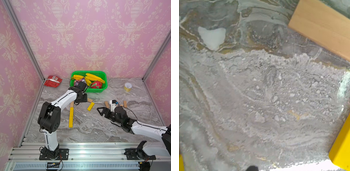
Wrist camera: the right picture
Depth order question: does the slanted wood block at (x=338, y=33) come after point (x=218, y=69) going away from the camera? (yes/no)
no
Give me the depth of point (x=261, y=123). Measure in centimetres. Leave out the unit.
18
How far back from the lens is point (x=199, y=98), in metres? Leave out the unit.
0.18
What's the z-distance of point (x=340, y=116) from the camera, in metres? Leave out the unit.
0.18
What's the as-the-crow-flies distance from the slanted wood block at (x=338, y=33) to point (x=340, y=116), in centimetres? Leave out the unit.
8
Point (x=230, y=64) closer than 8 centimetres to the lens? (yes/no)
no
